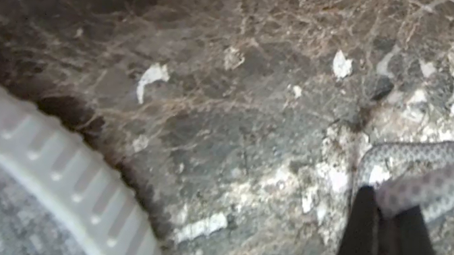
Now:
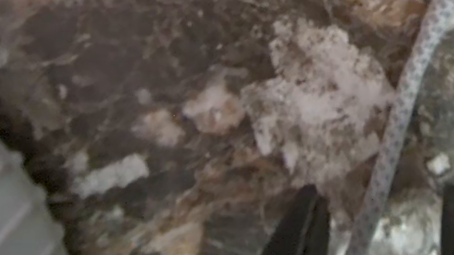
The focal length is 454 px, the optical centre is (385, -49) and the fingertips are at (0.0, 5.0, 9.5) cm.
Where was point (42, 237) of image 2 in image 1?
out of view
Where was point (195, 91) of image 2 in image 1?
[270, 170]
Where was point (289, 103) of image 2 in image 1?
[327, 179]
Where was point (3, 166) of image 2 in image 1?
[142, 222]
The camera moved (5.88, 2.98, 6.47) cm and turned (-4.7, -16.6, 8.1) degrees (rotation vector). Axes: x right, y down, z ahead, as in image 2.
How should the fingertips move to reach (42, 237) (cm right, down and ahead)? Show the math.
Match in image 1: out of view, so can't triangulate
Depth ~ 9.6 cm
Right of the camera ~ -7.2 cm
Down from the camera ~ 5.7 cm
From the fingertips = (right, down, depth) - fingertips = (-7.2, 5.7, 9.6) - (0.0, 5.0, 9.5) = (-7.2, 0.7, 0.1) cm
Between the fingers? no
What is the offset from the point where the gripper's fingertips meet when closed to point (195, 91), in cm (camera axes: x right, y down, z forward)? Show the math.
Match in image 1: (270, 170)
Lens distortion: small
Corrected for the turn = (270, 170) rotated by (4.7, 16.6, -8.1) degrees = (433, 126)
Disparity in x = 433 - 195 = 238 px
Pixels from centre = 433 - 385 = 48 px
Depth = (focal length * move right - pixels from centre * move ahead) / disparity = (454 * 5.88 - 48 * 6.47) / 238 = (2669.52 - 310.56) / 238 = 2358.96 / 238 = 9.9 cm
Right of the camera ~ -4.1 cm
Down from the camera ~ 2.9 cm
From the fingertips = (right, down, depth) - fingertips = (-4.1, 2.9, 9.9) - (0.0, 5.0, 9.5) = (-4.1, -2.1, 0.4) cm
Between the fingers? maybe
